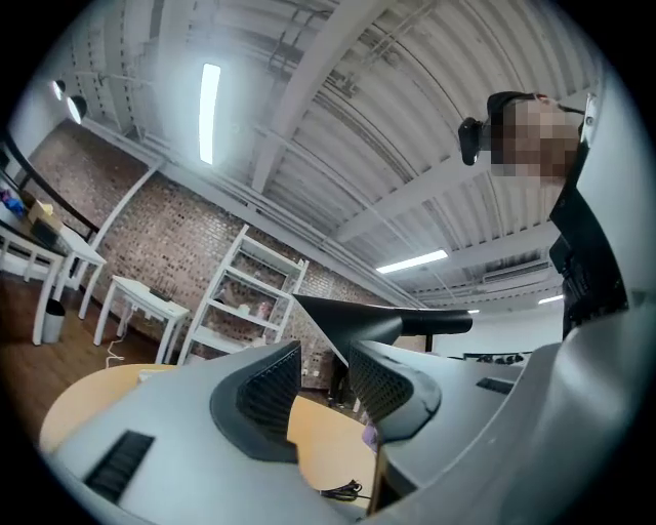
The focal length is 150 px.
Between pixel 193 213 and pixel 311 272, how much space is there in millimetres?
2202

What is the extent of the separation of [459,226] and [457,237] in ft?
0.843

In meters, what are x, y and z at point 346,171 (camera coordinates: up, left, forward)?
(1.147, -0.268, 1.822)

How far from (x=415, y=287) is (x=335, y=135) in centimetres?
387.4

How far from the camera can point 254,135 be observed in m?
1.588

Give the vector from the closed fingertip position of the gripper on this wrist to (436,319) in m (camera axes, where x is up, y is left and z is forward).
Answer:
(-0.043, -0.172, 0.104)

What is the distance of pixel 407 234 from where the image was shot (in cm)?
238.8

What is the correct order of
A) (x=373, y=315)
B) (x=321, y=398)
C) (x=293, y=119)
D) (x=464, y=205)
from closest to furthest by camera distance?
(x=373, y=315)
(x=293, y=119)
(x=464, y=205)
(x=321, y=398)

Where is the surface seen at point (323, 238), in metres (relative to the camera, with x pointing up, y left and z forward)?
(0.372, 0.045, 2.539)

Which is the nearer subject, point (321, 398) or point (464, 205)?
point (464, 205)

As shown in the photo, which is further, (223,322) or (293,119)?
(223,322)

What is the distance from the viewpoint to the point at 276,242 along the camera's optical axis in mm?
2579

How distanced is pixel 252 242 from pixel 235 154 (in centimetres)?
147.6

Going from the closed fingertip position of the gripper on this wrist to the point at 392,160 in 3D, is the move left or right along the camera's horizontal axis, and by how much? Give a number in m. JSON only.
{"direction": "right", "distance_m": 0.745}

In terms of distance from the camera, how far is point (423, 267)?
2.342 metres

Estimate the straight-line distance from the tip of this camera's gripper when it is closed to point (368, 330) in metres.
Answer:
0.081

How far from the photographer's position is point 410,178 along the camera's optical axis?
1.623m

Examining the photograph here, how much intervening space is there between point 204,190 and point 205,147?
3.549 feet

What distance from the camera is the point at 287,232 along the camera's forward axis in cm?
270.5

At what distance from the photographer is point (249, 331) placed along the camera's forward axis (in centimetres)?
199.5

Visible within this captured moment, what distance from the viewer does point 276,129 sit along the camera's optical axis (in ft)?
4.009

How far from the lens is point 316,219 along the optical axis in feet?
9.191

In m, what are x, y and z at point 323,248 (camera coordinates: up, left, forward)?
(0.224, 0.050, 2.824)

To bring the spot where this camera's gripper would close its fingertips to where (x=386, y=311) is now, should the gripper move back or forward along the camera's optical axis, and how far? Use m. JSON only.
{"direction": "forward", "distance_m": 0.101}

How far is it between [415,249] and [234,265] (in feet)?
9.453

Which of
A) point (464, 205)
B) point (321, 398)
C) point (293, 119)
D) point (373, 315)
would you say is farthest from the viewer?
point (321, 398)

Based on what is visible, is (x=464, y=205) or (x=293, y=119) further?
(x=464, y=205)
